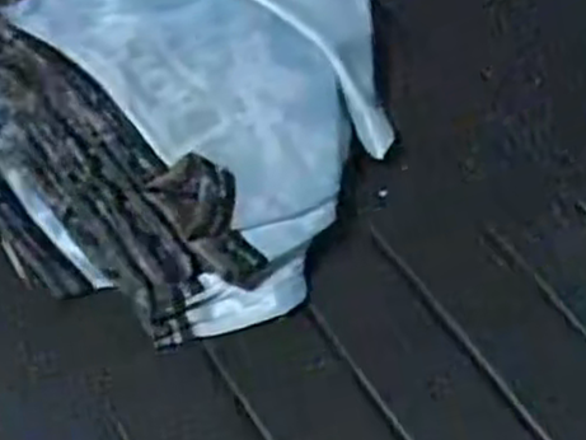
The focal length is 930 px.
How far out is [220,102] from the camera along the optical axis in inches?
18.84

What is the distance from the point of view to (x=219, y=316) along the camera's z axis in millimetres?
453

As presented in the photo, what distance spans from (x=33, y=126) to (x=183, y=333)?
12.9 centimetres

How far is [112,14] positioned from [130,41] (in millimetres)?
37

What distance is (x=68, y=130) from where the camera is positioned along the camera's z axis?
0.455 metres

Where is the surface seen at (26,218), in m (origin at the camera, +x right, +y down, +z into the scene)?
(-0.141, -0.001, 0.477)

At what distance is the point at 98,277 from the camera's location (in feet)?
1.497

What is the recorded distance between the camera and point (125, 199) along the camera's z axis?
0.451 meters

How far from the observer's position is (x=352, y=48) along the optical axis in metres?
0.527

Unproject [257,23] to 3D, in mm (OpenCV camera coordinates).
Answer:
(-21, -103, 507)

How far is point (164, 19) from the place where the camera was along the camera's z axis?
1.640 feet

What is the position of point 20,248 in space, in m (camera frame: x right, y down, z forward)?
(-0.141, 0.015, 0.466)

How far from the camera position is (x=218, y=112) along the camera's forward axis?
475mm

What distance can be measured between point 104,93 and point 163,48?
48 mm

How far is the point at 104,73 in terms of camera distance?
0.457 meters
